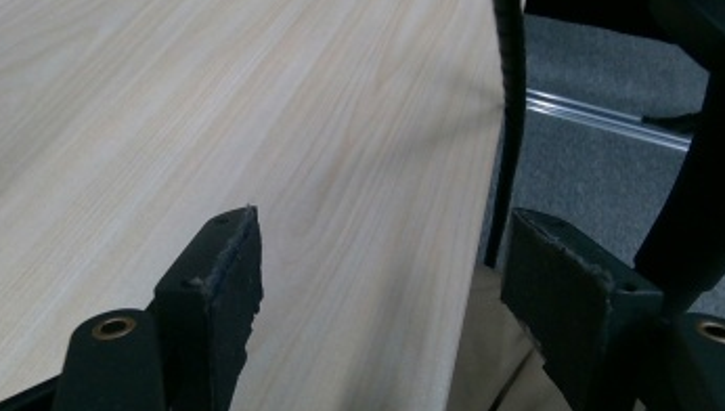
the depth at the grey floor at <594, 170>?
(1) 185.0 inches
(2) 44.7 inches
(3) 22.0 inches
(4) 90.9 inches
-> (2)
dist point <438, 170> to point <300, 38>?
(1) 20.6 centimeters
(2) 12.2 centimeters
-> (2)
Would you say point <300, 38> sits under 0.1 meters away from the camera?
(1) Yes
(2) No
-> (2)
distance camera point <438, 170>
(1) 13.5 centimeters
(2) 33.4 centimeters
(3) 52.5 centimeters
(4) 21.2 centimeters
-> (4)
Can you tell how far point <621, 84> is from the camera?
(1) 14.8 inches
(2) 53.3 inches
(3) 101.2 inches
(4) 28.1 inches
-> (2)
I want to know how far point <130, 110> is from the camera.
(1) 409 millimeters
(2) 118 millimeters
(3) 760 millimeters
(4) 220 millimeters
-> (4)
